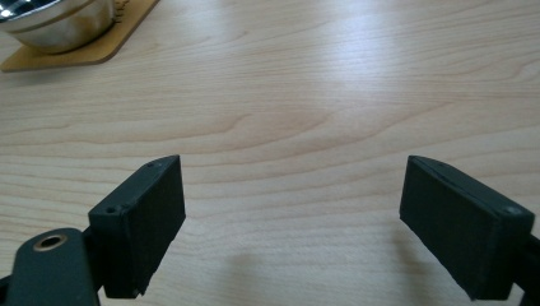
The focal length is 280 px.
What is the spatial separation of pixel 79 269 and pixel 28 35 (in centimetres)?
27.9

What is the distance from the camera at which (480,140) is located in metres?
0.126

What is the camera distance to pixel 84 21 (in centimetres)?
24.8

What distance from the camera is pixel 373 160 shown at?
5.16 inches

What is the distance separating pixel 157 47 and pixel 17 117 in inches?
4.90

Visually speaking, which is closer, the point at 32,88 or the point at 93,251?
the point at 93,251

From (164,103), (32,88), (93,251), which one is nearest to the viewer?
(93,251)

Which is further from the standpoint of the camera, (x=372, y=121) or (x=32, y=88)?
(x=32, y=88)

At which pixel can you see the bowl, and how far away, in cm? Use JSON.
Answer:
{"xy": [57, 22], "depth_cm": 23.3}

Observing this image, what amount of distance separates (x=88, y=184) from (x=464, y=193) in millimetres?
179

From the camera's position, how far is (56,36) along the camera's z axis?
0.244 meters

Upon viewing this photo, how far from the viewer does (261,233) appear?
120mm

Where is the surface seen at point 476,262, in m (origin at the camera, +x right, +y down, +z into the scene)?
(0.049, 0.026, 0.065)

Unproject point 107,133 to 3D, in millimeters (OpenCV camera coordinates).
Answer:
(-108, -14, 184)

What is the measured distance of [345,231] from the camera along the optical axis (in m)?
0.114

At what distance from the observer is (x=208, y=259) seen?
0.387 feet

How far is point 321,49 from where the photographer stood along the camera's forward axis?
0.191 metres

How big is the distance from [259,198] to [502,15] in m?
0.192
